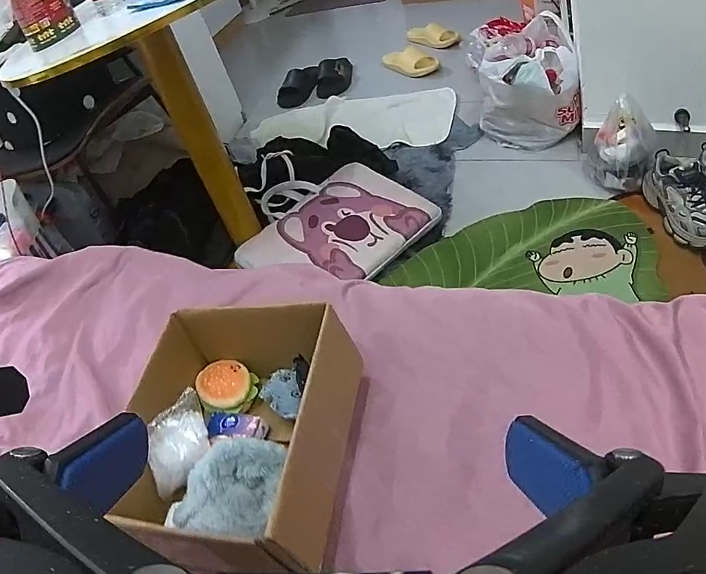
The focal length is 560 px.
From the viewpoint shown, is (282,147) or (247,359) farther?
(282,147)

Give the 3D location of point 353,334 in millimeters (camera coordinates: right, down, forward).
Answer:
(1, 44, 514)

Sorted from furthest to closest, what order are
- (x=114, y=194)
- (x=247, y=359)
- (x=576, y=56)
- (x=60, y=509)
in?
(x=114, y=194) → (x=576, y=56) → (x=247, y=359) → (x=60, y=509)

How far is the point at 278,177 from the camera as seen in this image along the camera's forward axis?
1351mm

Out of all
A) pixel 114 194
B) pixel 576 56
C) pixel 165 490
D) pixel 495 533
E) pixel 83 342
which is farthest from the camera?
pixel 114 194

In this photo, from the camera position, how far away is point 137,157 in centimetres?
157.2

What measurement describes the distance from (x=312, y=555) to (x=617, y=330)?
0.302 m

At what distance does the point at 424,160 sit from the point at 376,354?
1041 mm

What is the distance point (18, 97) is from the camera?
111.7 cm

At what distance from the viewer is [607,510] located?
0.073 meters

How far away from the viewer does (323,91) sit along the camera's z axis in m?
1.854

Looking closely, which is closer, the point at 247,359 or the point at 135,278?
the point at 247,359

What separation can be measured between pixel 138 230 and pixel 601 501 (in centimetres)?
138.9

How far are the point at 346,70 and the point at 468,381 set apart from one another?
1.671 meters

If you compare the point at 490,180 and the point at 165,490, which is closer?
the point at 165,490

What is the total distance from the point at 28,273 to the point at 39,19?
436 mm

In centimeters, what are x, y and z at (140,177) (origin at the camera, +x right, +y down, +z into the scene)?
(-62.3, -32.4, 154.3)

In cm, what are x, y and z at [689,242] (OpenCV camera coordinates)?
(69.8, -9.1, 100.5)

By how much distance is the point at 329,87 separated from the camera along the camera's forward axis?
185.1 centimetres

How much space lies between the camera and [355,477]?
1.372ft

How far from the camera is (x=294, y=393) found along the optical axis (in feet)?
1.495

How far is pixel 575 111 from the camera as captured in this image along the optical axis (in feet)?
4.215

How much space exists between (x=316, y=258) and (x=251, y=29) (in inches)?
79.20
